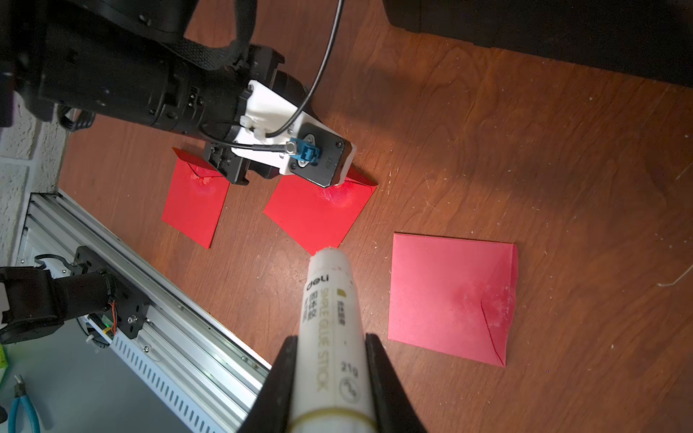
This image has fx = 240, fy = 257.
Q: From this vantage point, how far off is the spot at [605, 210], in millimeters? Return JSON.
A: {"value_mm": 227}
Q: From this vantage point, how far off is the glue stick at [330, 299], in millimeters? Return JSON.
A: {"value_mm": 88}
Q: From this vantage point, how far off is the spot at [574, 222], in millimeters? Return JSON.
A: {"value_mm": 234}
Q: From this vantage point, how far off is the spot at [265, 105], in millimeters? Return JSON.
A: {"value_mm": 207}
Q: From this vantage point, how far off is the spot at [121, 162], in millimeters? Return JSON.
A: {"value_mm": 454}
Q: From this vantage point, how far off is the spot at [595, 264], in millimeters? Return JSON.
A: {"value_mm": 229}
